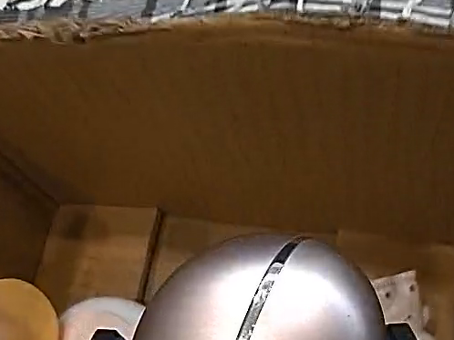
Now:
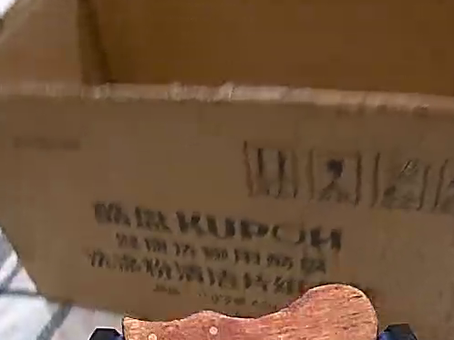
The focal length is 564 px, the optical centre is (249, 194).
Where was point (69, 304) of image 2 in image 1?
out of view
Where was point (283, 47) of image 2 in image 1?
[224, 145]
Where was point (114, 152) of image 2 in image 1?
out of view
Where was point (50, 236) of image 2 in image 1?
out of view
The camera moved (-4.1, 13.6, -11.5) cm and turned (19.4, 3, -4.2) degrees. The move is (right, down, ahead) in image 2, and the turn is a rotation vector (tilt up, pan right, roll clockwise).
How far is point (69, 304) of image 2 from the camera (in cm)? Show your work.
In image 1: out of view, so can't triangulate
Depth: about 30.6 cm
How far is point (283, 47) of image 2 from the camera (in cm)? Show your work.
In image 1: (224, 145)
Lens distortion: small
With the camera's turn undone = (224, 145) rotated by (-19.4, -3, 4.2) degrees = (189, 336)
Disparity in y = 336 - 47 = 289 px
Pixels from centre = 336 - 194 = 142 px
Depth = (focal length * move down - pixels from centre * move ahead) / disparity = (564 * 13.6 - 142 * (-11.5)) / 289 = (7670.4 - (-1633)) / 289 = 9303.4 / 289 = 32.2 cm
